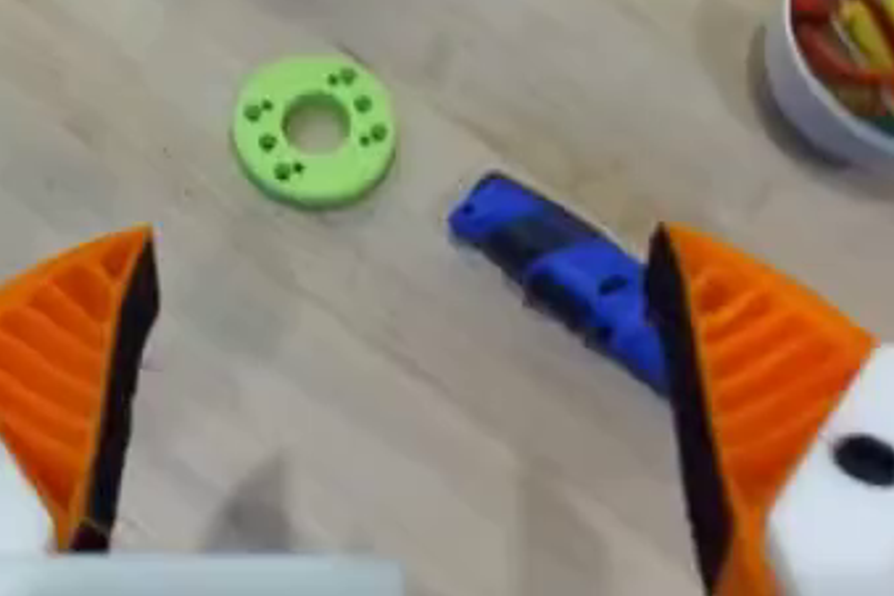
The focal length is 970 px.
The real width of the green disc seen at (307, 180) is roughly 8.9 centimeters.
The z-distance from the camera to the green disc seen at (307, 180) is 51.5 centimeters.
